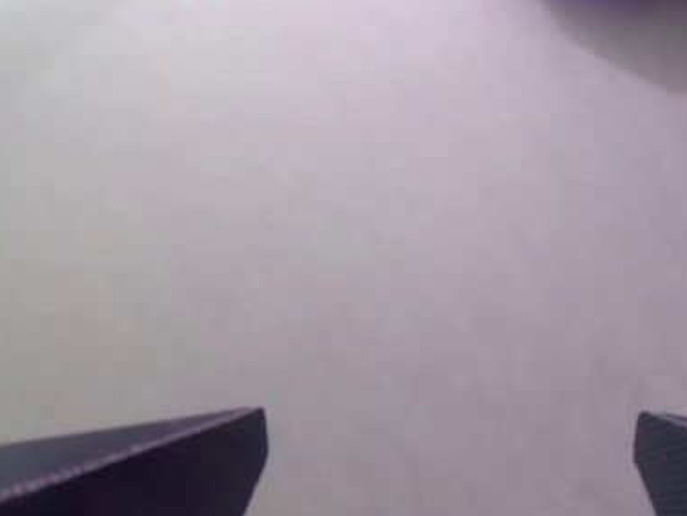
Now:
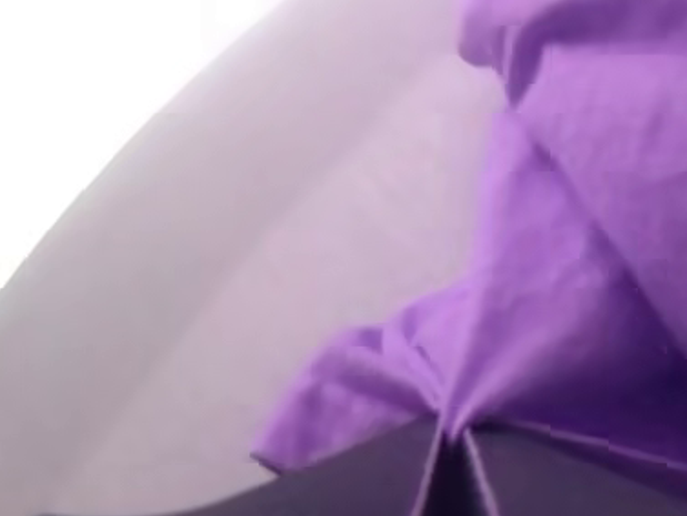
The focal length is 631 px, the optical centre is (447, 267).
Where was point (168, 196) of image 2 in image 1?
out of view
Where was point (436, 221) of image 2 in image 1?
out of view
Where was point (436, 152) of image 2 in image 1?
out of view
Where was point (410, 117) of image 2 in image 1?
out of view
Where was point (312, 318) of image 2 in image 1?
out of view
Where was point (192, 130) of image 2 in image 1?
out of view
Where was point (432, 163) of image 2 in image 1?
out of view
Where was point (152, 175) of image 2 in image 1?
out of view
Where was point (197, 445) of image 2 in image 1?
out of view
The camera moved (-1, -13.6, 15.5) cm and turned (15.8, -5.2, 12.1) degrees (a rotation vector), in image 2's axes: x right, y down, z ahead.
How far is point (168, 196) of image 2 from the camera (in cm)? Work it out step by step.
Match in image 1: out of view, so can't triangulate
Depth by eye ≈ 29.0 cm
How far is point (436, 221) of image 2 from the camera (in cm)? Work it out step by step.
Match in image 1: out of view, so can't triangulate
Depth by eye ≈ 25.6 cm
